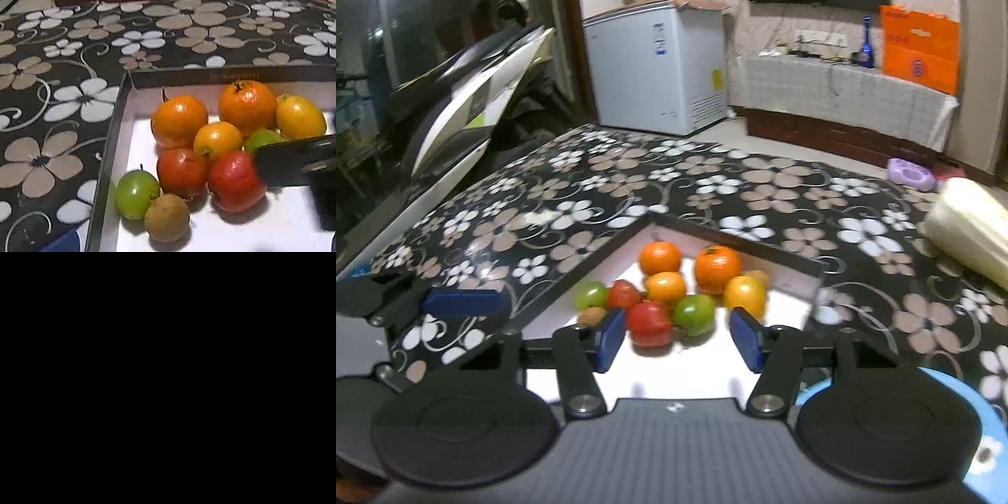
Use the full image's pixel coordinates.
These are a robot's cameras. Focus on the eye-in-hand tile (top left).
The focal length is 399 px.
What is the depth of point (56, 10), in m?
0.51
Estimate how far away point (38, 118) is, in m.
0.32
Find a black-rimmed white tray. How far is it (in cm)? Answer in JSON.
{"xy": [106, 178], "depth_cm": 21.7}
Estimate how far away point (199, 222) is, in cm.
23.3
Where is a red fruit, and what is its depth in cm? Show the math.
Position in the image: (237, 180)
Edges: (222, 156), (247, 211)
Size in the image = sqrt((247 - 222)^2 + (211 - 156)^2) = 60 px
True size: about 3.4 cm
Depth = focal length * true size / size in the image = 399 * 3.4 / 60 = 22.6 cm
